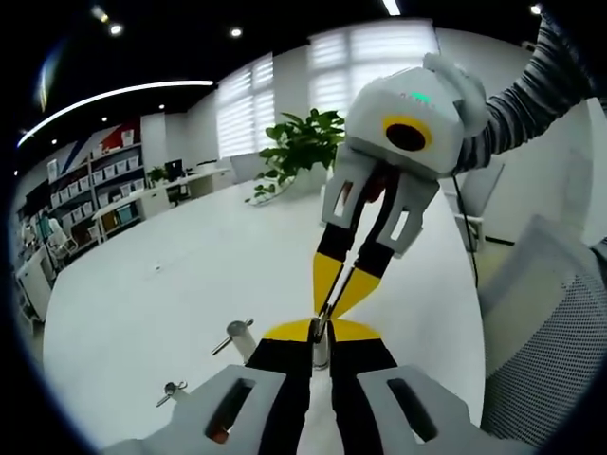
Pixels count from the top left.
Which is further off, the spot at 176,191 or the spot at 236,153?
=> The spot at 236,153.
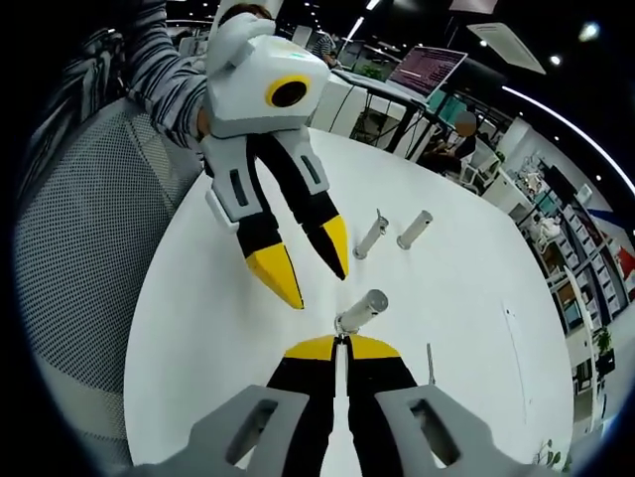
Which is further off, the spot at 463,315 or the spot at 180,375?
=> The spot at 463,315.
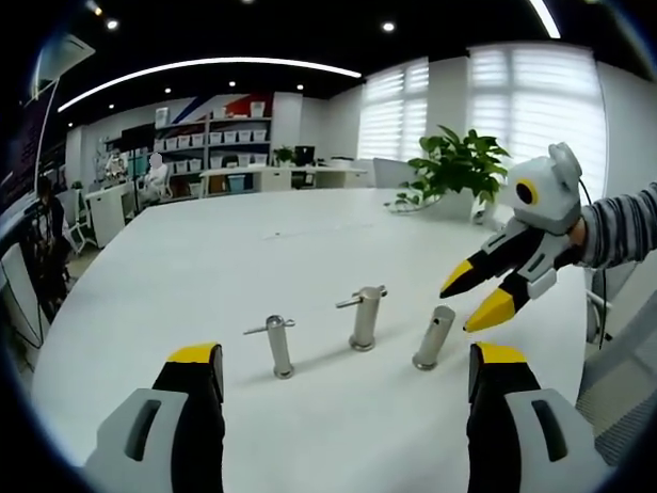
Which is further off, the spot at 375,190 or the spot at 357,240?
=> The spot at 375,190.
